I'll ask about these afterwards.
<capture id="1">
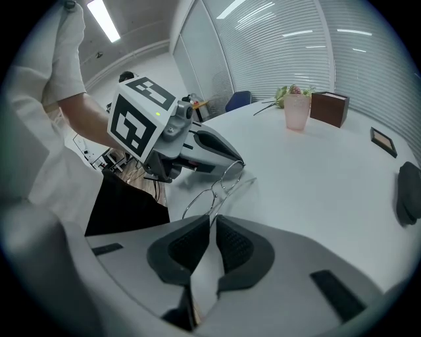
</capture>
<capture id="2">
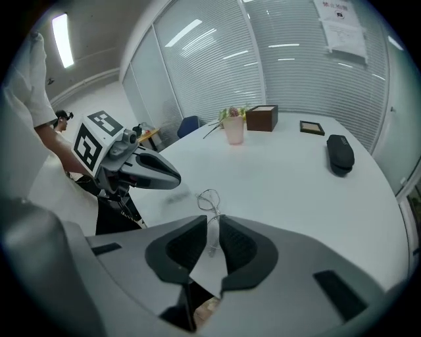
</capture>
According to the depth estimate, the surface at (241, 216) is 166 millimeters from the camera.
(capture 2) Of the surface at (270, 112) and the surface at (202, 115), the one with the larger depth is the surface at (202, 115).
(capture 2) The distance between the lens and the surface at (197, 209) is 200 millimeters.
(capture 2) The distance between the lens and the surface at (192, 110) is 1173 millimeters.
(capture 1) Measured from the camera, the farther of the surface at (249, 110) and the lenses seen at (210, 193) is the surface at (249, 110).
